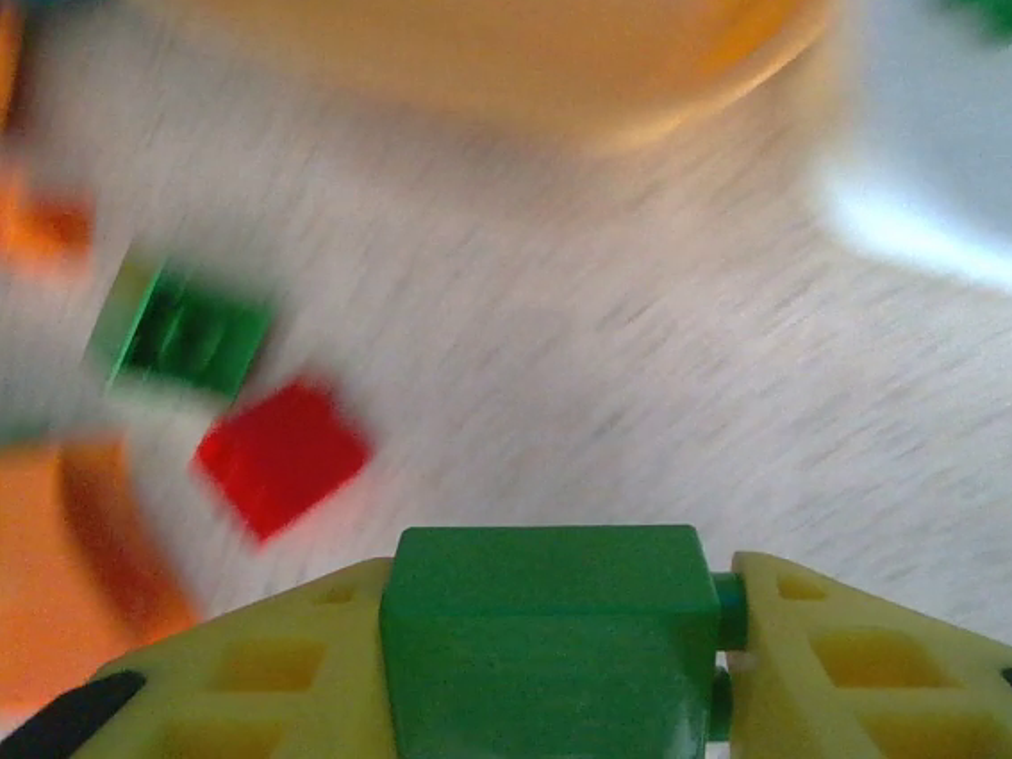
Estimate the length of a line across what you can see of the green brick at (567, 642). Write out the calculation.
Physical size ~ 3.7 cm
Edge pixels: (382, 642), (723, 642)
Size in pixels = 723 - 382 = 341 px
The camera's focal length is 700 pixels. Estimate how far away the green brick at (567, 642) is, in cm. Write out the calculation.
Depth = focal length * physical size / size in pixels = 700 * 3.7 / 341 = 7.6 cm
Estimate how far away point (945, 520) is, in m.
0.209
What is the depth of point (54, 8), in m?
0.199
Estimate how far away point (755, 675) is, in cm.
7.0
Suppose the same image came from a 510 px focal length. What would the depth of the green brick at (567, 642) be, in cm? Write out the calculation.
Depth = focal length * physical size / size in pixels = 510 * 3.7 / 341 = 5.5 cm
